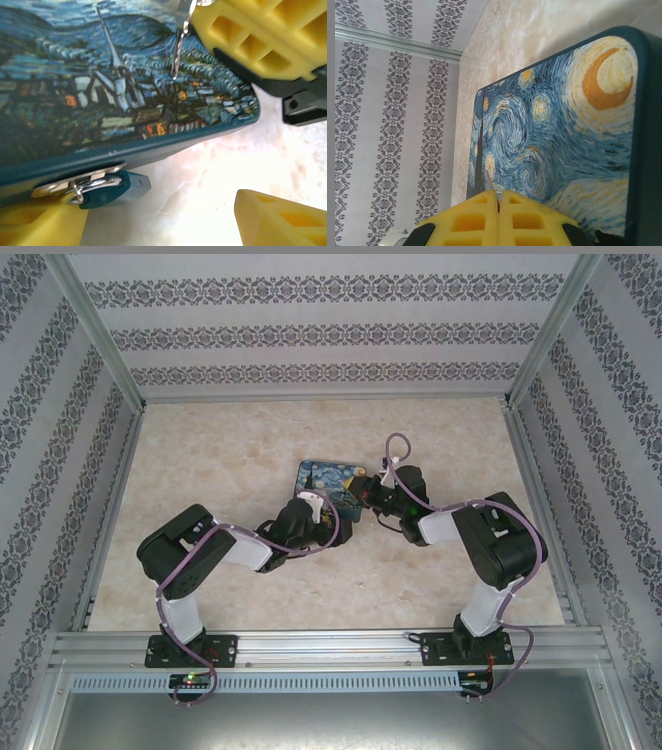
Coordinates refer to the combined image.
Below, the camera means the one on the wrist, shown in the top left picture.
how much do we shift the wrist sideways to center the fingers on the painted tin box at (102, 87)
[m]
0.016 to the left
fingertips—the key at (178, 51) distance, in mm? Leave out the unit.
64
